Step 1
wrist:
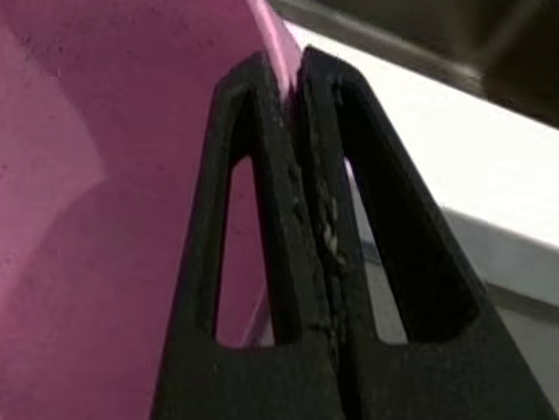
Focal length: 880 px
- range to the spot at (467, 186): 42.5 cm
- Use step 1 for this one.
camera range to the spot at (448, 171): 42.6 cm
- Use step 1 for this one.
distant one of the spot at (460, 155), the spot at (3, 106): The spot at (460, 155)
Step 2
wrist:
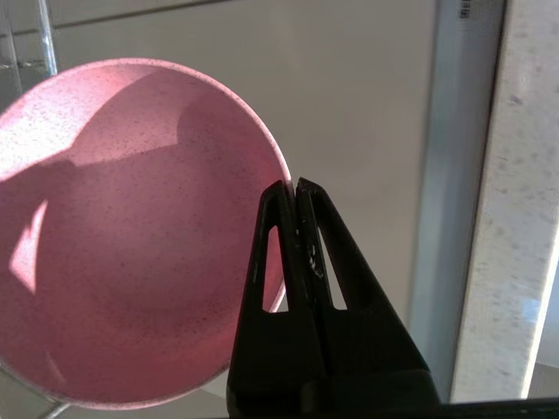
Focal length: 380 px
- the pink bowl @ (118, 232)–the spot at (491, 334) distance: 22.6 cm
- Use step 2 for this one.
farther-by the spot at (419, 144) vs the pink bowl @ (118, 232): 3.9 cm
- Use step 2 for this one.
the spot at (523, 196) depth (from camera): 20.1 cm
